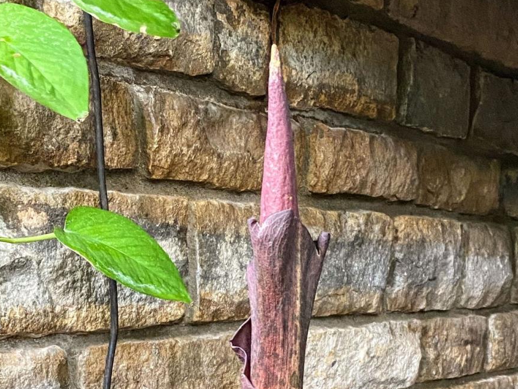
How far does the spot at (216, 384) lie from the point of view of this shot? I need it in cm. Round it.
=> 144 cm
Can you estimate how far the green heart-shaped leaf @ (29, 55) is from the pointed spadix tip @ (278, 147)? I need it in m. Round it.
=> 0.22 m
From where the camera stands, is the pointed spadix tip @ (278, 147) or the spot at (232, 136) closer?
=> the pointed spadix tip @ (278, 147)
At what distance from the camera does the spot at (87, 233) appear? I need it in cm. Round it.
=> 107 cm
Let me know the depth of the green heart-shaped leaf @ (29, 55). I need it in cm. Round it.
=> 96 cm
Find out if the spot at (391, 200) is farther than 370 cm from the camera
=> no
